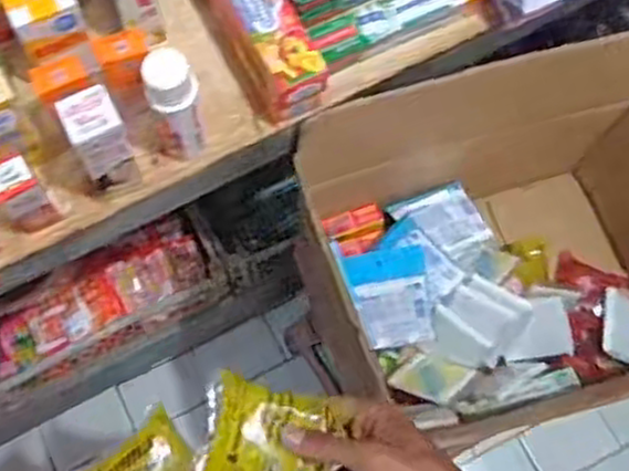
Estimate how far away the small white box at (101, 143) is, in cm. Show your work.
Opposite edges: (78, 91), (121, 184)
True span ≈ 8.1 cm
Span in pixels = √((121 - 78)² + (184 - 91)²) = 102 px
Focal length ≈ 800 px
Distance = focal length × true span / span in pixels = 800 × 8.1 / 102 = 63.5 cm
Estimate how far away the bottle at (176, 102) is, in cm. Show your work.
Opposite edges: (159, 46), (193, 157)
True span ≈ 9.3 cm
Span in pixels = √((193 - 159)² + (157 - 46)²) = 116 px
Distance = focal length × true span / span in pixels = 800 × 9.3 / 116 = 64.1 cm
